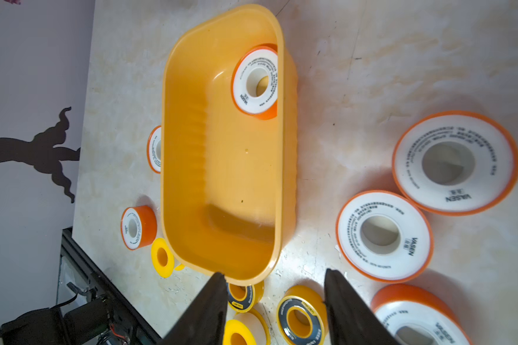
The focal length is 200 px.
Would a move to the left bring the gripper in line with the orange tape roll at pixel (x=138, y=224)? Yes
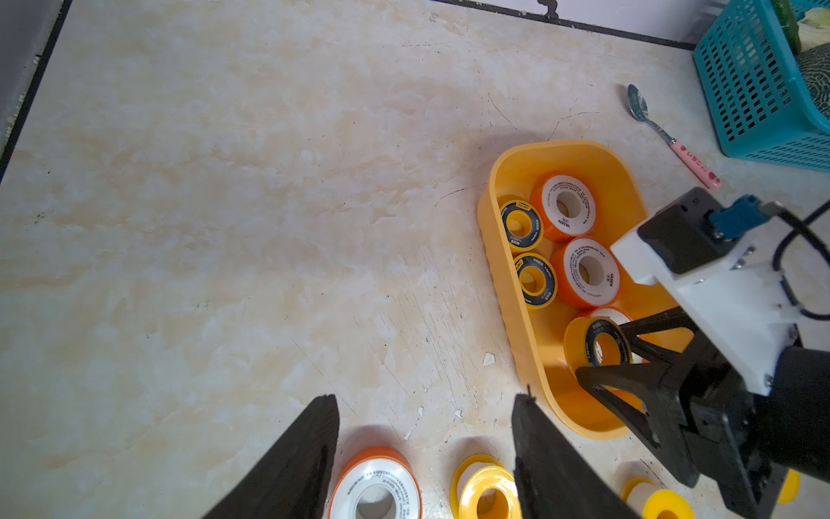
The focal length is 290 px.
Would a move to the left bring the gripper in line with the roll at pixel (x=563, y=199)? No
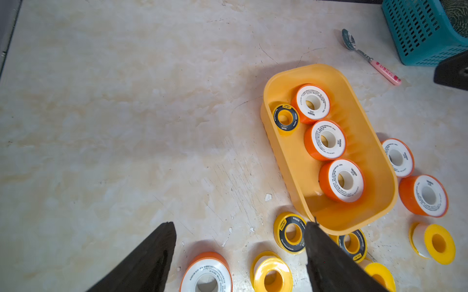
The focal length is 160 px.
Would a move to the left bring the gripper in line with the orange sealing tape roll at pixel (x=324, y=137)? No
